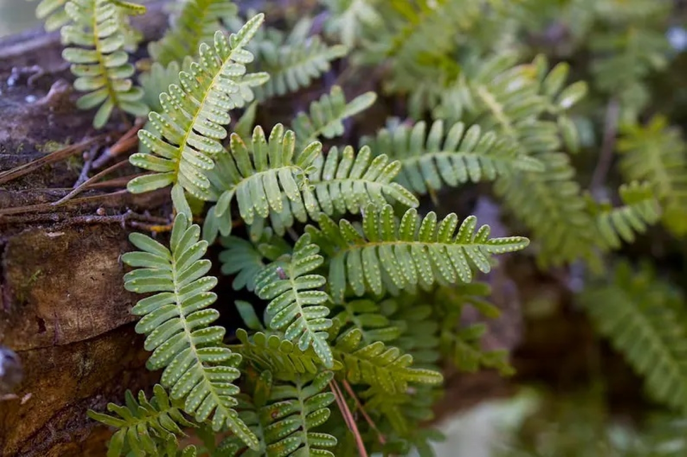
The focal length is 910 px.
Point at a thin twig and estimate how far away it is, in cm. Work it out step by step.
Pixel: (605, 147)
Opposite edges: (595, 195), (616, 99)
Apparent size = √((616 - 595)² + (195 - 99)²) = 98 px
Actual size ≈ 6.6 cm
Distance from the camera = focal length · actual size / apparent size = 910 · 6.6 / 98 = 61.3 cm
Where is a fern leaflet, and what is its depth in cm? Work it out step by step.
Pixel: (184, 325)
Opposite edges: (151, 238), (250, 446)
Apparent size = √((250 - 151)² + (446 - 238)²) = 230 px
Actual size ≈ 9.8 cm
Distance from the camera = focal length · actual size / apparent size = 910 · 9.8 / 230 = 38.8 cm
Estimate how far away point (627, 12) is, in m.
0.586
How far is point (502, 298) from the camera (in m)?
0.599
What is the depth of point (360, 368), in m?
0.418
